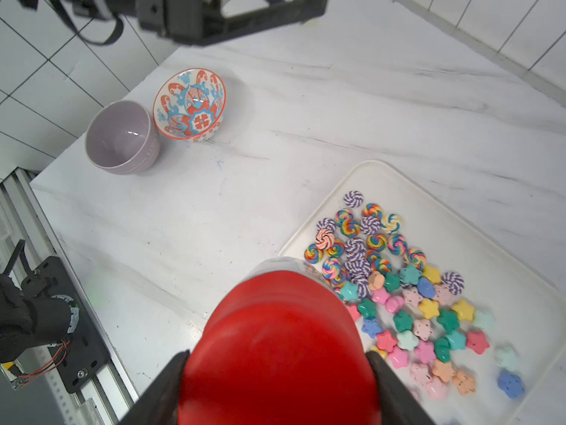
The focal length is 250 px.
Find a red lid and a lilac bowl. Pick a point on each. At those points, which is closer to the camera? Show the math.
Red lid: pixel (280, 380), depth ≈ 7.7 cm
Lilac bowl: pixel (121, 135), depth ≈ 42.4 cm
Comparison: 7.7 < 42.4
Closer: red lid
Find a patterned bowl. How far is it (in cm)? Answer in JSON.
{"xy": [190, 101], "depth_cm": 43.7}
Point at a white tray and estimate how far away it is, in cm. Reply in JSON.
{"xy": [505, 289], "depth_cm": 31.0}
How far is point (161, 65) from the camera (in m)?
0.50
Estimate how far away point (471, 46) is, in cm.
40.2
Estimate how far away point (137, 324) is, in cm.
37.7
